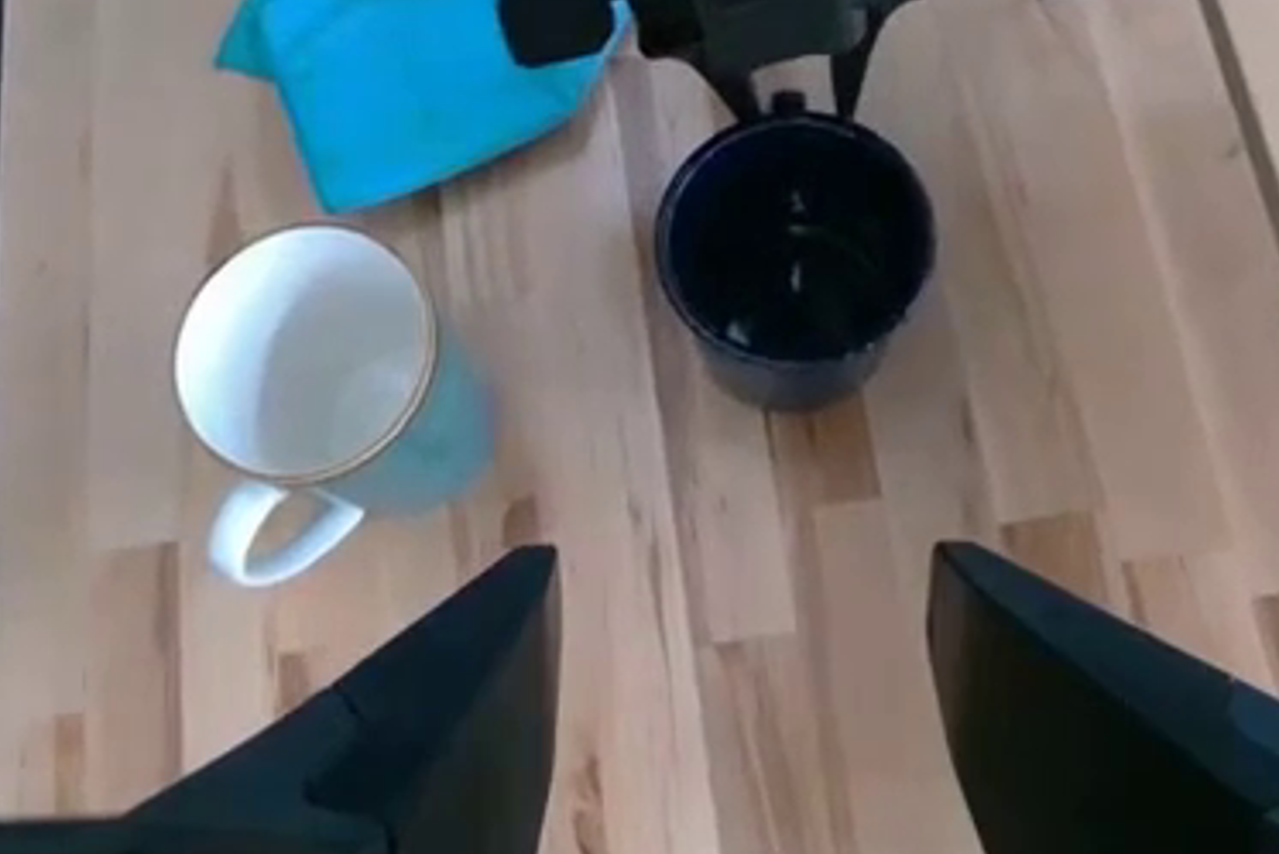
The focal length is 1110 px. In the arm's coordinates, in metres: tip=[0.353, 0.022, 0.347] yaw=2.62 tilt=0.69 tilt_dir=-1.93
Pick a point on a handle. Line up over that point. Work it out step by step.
Handle: pixel (255, 499)
Going straight down, the gripper lands at: (798, 723)
Offset right in the picture ≈ -0.188 m
Offset up in the picture ≈ 0.073 m
Picture right, in the arm's axes = (cos(yaw), sin(yaw)) = (cos(2.62), sin(2.62)) = (-0.867, 0.498)
Picture up, in the arm's axes = (-sin(yaw), cos(yaw)) = (-0.498, -0.867)
Move = offset right × picture right + offset up × picture up = -0.188 × (-0.867, 0.498) + 0.073 × (-0.498, -0.867) = (0.127, -0.157) m
New position = tip + move = (0.353, 0.022) + (0.127, -0.157) = (0.480, -0.135) m
Distance to move = √(0.127² + (-0.157)²) = 0.202 m
Already lined up (within 0.02 m)? 0.202 ≥ 0.02, so no
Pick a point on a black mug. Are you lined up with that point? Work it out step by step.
Black mug: pixel (793, 228)
Going straight down, the gripper lands at: (798, 723)
Offset right in the picture ≈ 0.006 m
Offset up in the picture ≈ 0.200 m
Picture right, in the arm's axes = (cos(yaw), sin(yaw)) = (cos(2.62), sin(2.62)) = (-0.867, 0.498)
Picture up, in the arm's axes = (-sin(yaw), cos(yaw)) = (-0.498, -0.867)
Move = offset right × picture right + offset up × picture up = 0.006 × (-0.867, 0.498) + 0.200 × (-0.498, -0.867) = (-0.105, -0.170) m
New position = tip + move = (0.353, 0.022) + (-0.105, -0.170) = (0.248, -0.148) m
Distance to move = √((-0.105)² + (-0.170)²) = 0.200 m
Lined up (within 0.02 m)? 0.200 ≥ 0.02, so no
